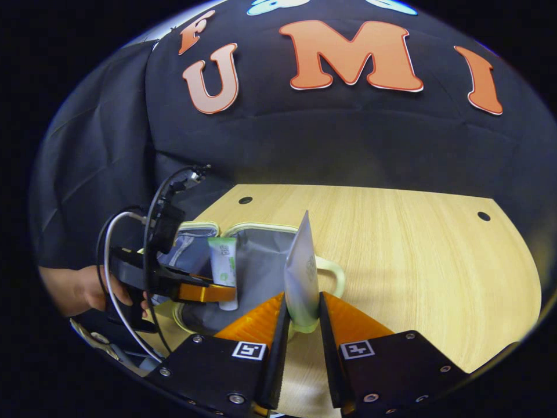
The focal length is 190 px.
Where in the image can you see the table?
(421,260)

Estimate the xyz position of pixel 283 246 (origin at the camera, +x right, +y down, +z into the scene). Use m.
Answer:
(0.010, 0.098, 0.427)

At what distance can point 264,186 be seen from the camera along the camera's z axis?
30.74 inches

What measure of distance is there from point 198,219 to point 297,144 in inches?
18.16

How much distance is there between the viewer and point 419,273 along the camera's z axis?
293 millimetres

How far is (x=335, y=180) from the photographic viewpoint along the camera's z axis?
63.0cm

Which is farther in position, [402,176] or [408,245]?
[402,176]

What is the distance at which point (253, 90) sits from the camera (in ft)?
1.57

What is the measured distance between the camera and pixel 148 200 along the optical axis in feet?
2.70

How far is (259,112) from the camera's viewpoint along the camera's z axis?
533 millimetres

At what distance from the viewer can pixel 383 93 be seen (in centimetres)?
34.8

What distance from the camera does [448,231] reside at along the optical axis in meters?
0.36

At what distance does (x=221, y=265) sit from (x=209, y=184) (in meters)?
0.66

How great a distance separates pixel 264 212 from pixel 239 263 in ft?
0.79

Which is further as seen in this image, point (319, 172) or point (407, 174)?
point (319, 172)

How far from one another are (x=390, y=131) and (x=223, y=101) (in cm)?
55.5

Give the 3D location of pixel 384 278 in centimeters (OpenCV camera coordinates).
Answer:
(21.3, 16.1, 31.2)

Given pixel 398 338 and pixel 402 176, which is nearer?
pixel 398 338
